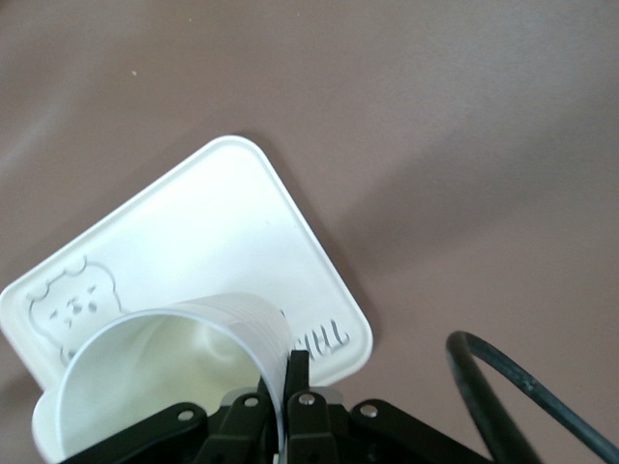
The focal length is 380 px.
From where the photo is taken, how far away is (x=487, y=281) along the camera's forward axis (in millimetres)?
296

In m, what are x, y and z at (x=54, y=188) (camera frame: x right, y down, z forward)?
(-0.236, -0.041, 0.340)

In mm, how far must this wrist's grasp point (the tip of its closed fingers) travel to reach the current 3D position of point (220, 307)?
41

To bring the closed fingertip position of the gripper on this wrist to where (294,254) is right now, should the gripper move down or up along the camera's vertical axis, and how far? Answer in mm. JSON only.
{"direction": "up", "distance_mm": 42}

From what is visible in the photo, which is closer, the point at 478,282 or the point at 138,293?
the point at 478,282

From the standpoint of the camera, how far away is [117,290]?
13.62 inches

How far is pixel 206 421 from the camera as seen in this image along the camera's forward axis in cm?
11.1

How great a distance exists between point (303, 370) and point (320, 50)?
9.60 inches

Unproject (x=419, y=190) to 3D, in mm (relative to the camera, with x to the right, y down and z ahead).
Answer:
(84, -33, 293)

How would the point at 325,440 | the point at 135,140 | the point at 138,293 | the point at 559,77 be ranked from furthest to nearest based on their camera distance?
1. the point at 138,293
2. the point at 135,140
3. the point at 559,77
4. the point at 325,440

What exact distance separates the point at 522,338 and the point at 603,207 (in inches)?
4.58

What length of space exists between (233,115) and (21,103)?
0.198 metres

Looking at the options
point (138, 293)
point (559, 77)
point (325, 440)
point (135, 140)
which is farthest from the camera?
point (138, 293)

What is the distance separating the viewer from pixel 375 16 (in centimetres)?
27.9

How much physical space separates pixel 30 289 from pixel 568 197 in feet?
1.572

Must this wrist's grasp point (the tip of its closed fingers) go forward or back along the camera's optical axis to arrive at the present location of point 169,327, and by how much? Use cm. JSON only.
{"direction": "forward", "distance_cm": 2.3}

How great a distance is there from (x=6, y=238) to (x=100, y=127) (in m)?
0.148

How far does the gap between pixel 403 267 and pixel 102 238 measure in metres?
0.269

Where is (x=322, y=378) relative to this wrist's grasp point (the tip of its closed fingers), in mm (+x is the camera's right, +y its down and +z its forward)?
(20, 66, 161)

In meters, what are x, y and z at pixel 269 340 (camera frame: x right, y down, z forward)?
(-0.017, 0.043, 0.149)

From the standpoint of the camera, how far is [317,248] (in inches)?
12.00

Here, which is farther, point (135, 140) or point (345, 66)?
point (135, 140)

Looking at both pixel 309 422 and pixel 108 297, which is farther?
pixel 108 297

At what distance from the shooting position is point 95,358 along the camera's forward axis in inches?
5.32

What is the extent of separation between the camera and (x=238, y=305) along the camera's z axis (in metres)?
0.204

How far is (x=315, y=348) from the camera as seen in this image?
0.323m

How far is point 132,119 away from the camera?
319 mm
